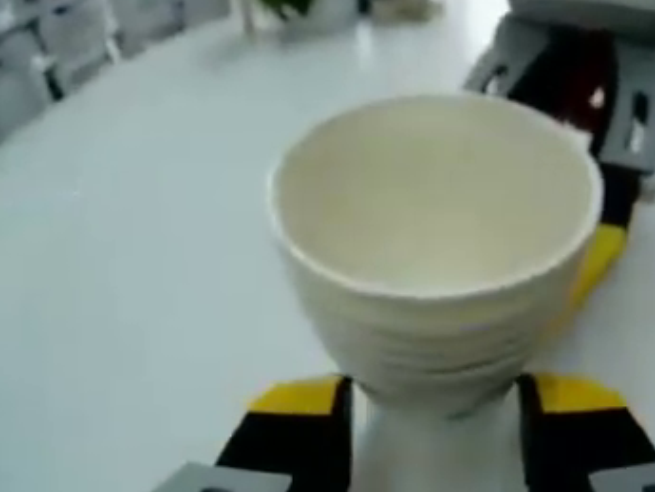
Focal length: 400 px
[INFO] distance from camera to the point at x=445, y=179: 11.3 cm.
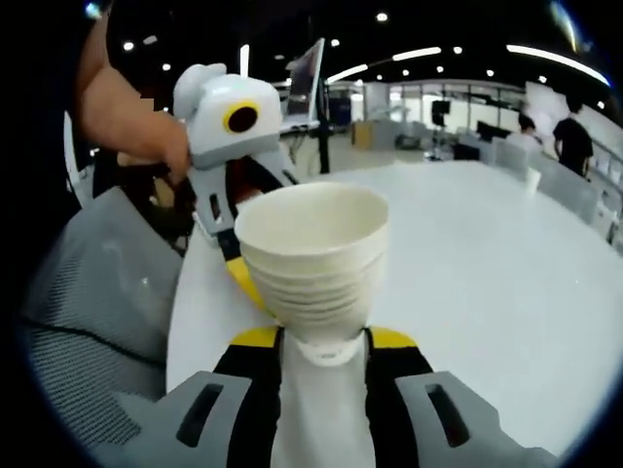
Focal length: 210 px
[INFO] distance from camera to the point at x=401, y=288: 20.6 cm.
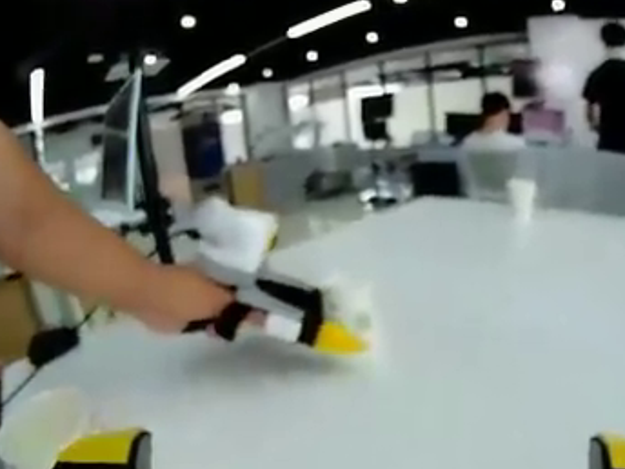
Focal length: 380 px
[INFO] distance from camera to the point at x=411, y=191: 485.8 cm.
